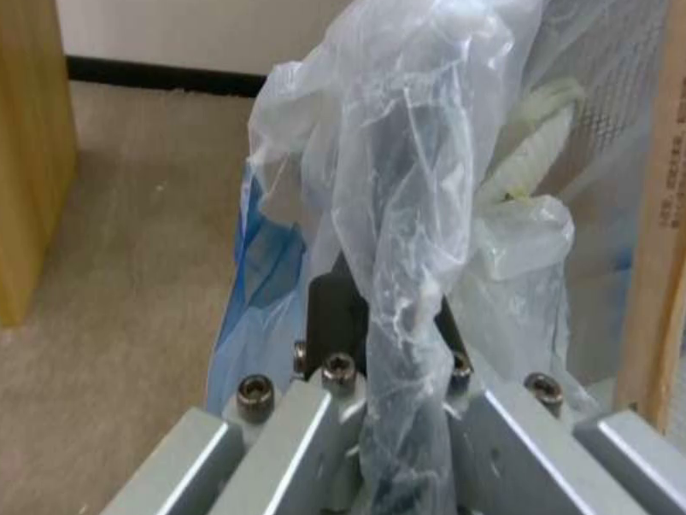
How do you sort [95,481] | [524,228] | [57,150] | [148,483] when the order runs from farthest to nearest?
[57,150]
[95,481]
[524,228]
[148,483]

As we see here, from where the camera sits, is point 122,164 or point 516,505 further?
point 122,164

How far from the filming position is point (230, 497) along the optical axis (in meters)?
0.068

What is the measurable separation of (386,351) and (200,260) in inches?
27.69

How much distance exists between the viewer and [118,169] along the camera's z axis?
86.0 cm

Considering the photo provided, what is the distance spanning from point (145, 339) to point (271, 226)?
528mm

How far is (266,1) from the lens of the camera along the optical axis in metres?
1.096

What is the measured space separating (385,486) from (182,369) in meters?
0.567

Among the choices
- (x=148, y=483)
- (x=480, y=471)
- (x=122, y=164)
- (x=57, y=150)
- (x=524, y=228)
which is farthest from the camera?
(x=122, y=164)

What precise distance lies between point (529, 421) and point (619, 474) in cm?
1.6

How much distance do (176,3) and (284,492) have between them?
3.826 ft

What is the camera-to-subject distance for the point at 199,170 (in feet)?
3.011

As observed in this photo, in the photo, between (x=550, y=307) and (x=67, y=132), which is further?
(x=67, y=132)

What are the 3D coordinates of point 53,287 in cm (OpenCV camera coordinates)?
(-45.5, 3.5, 64.0)

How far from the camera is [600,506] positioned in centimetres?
6.5

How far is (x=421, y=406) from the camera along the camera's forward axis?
0.298 ft

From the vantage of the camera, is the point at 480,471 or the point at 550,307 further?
the point at 550,307

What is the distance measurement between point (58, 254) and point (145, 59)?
547 mm

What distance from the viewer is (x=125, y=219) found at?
77.2cm

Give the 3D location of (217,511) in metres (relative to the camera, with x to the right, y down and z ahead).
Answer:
(-0.020, 0.031, 0.066)

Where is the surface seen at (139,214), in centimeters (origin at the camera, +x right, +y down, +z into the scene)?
(-38.7, -6.1, 78.7)

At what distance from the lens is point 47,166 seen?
68.5cm

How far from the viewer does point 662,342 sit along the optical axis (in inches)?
4.68
